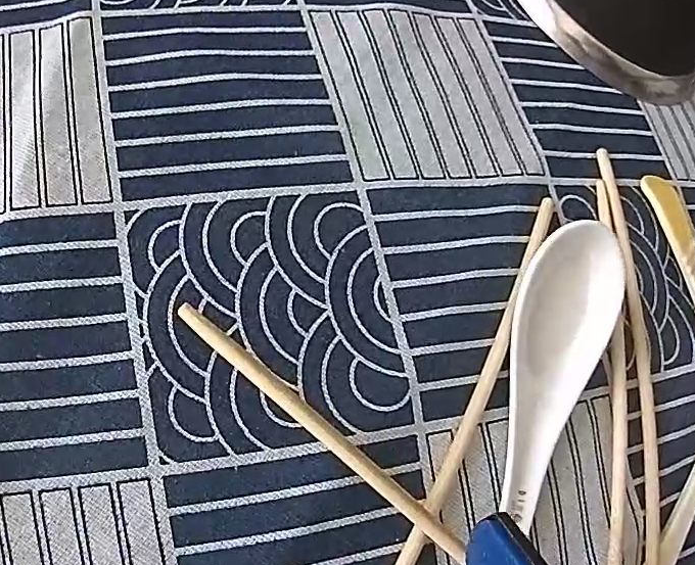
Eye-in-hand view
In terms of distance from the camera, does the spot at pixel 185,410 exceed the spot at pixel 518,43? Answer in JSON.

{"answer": false}

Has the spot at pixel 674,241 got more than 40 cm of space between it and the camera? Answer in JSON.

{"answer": false}

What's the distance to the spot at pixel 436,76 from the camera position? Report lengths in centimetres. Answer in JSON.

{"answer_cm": 22.0}

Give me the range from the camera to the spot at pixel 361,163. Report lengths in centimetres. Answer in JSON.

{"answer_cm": 19.7}

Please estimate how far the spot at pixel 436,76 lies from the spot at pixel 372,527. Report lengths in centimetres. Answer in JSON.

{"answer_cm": 15.4}

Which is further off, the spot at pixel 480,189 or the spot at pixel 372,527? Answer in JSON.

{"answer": "spot at pixel 480,189"}

